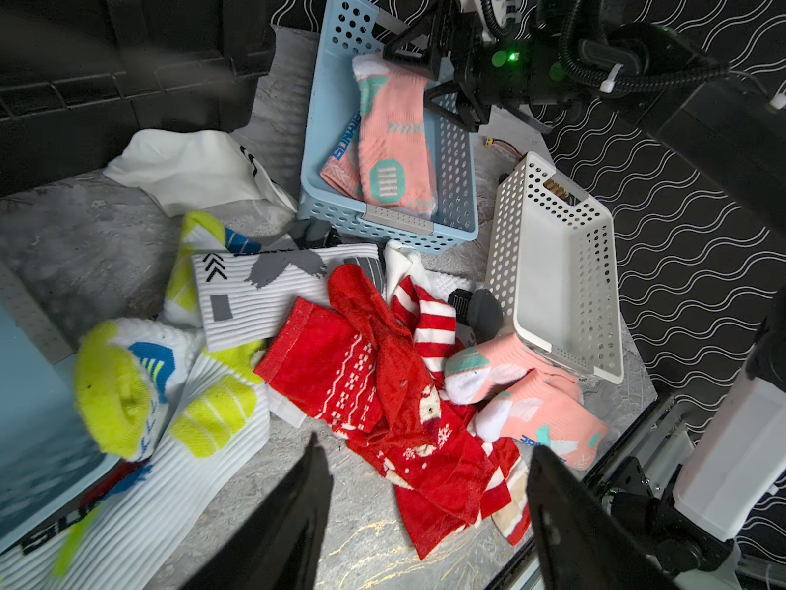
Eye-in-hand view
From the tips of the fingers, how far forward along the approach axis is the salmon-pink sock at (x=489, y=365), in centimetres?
21.9
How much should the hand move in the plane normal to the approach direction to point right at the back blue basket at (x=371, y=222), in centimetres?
left by 6.7 / down by 2.6
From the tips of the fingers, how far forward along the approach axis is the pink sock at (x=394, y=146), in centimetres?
37.4
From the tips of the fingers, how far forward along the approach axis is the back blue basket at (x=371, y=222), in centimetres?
29.6
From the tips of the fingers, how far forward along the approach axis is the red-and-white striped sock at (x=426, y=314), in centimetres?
24.6
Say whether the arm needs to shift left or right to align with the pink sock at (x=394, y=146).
left
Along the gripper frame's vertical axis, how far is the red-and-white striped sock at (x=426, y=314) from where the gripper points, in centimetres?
down by 10.8
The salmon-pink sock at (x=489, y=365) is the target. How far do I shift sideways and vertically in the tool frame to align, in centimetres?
right by 6.3 / down by 15.3
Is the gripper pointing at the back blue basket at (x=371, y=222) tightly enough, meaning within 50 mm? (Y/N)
N
